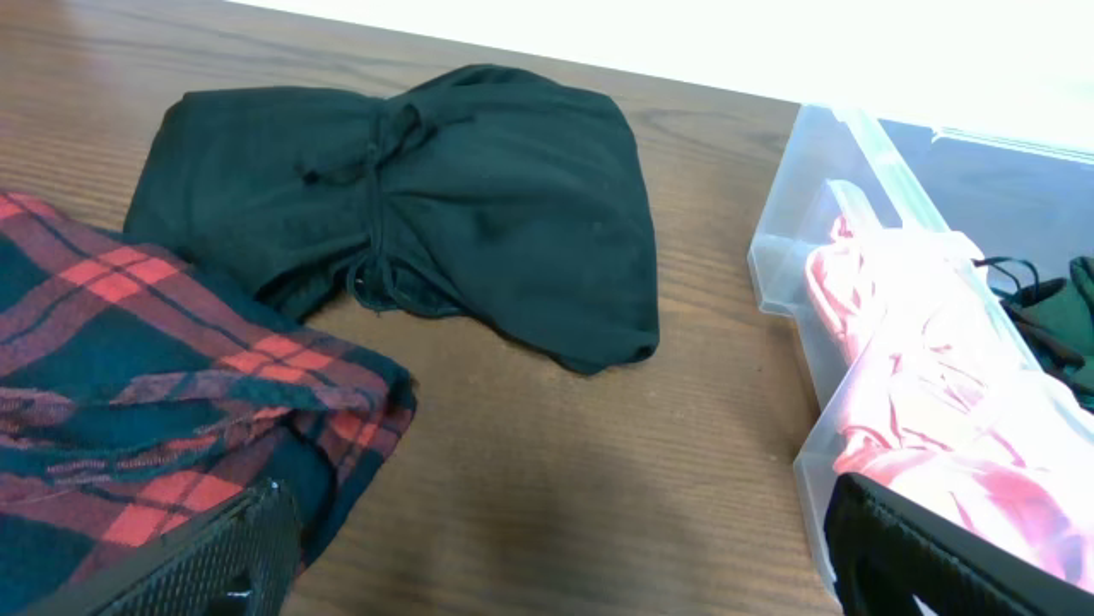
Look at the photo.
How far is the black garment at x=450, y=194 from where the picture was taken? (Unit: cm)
28.3 centimetres from the camera.

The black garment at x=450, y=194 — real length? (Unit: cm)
I'd say 30.4 centimetres.

